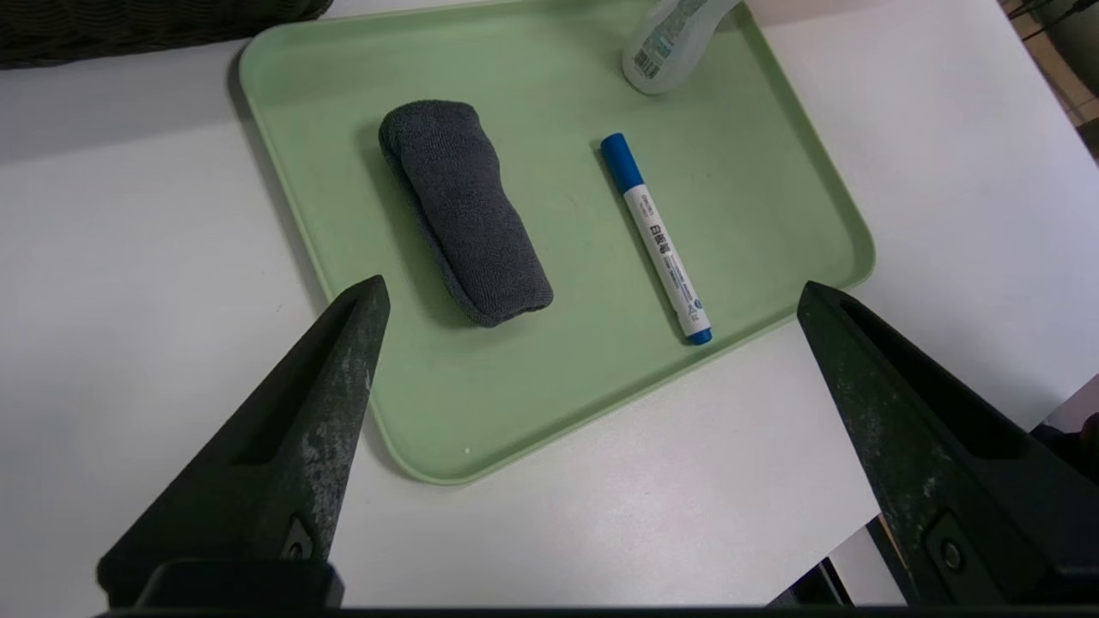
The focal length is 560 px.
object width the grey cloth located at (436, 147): 4.6 centimetres
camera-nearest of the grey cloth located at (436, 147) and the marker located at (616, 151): The grey cloth
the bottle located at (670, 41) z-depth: 35.1 centimetres
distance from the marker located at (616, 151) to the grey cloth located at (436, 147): 12.6 centimetres
